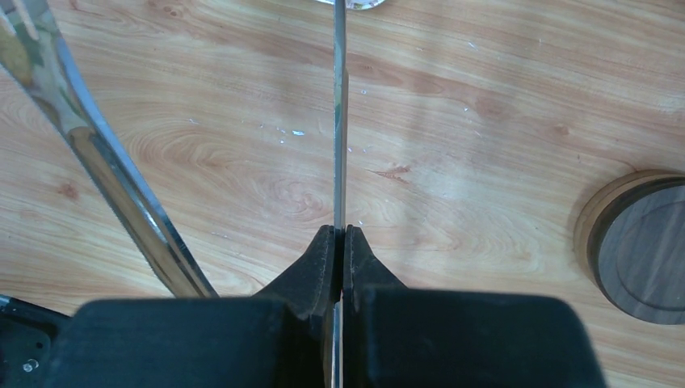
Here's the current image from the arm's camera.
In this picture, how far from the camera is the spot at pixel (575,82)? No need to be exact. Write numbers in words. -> Twenty-two centimetres.
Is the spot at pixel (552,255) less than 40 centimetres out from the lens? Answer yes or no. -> Yes.
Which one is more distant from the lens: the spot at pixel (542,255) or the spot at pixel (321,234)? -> The spot at pixel (542,255).
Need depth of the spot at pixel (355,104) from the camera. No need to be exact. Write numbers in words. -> Twenty-four centimetres.
